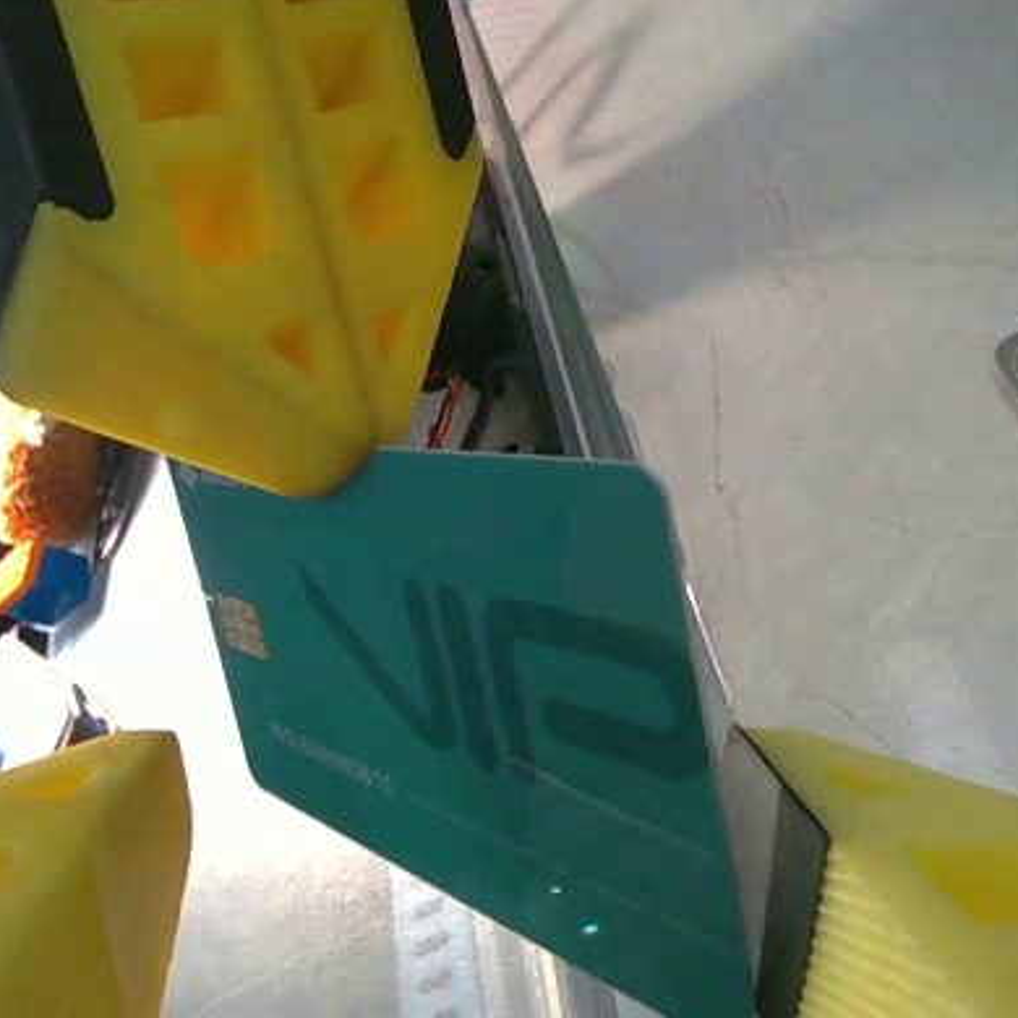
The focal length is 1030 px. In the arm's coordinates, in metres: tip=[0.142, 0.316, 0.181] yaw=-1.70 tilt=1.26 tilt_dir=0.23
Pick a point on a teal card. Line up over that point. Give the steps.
Teal card: at (455, 638)
Where the gripper would land: (528, 800)
Gap right in the picture ≈ 0.000 m
Gap up in the picture ≈ 0.014 m
Picture right, in the arm's axes = (cos(yaw), sin(yaw)) = (cos(-1.70), sin(-1.70)) = (-0.129, -0.992)
Picture up, in the arm's axes = (-sin(yaw), cos(yaw)) = (0.992, -0.129)
Move = gap right × picture right + gap up × picture up = 0.000 × (-0.129, -0.992) + 0.014 × (0.992, -0.129) = (0.014, -0.002) m
New position = tip + move = (0.142, 0.316) + (0.014, -0.002) = (0.156, 0.314) m
Length of the move = √(0.014² + (-0.002)²) = 0.014 m
Lined up already (within 0.02 m)? 0.014 < 0.02, so yes
